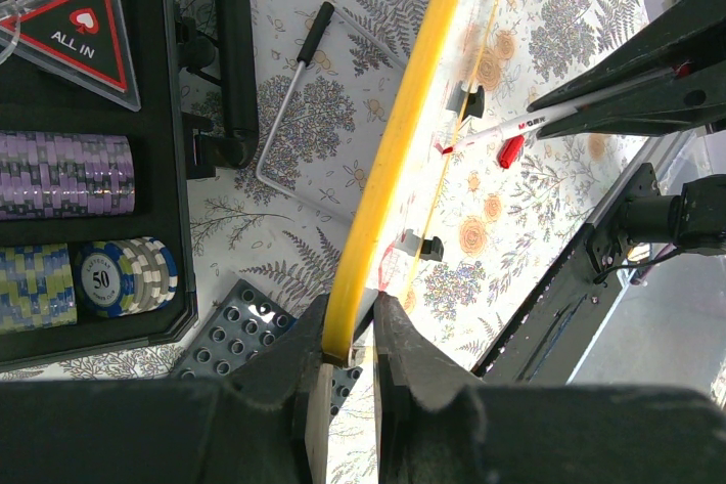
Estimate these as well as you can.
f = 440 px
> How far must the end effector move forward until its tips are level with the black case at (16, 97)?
~10.0 cm
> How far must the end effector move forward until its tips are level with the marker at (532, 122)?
~13.3 cm
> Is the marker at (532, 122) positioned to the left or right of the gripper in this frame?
Right
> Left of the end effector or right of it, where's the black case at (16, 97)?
Left
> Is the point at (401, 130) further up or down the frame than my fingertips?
Up
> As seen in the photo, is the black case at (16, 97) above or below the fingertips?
Above
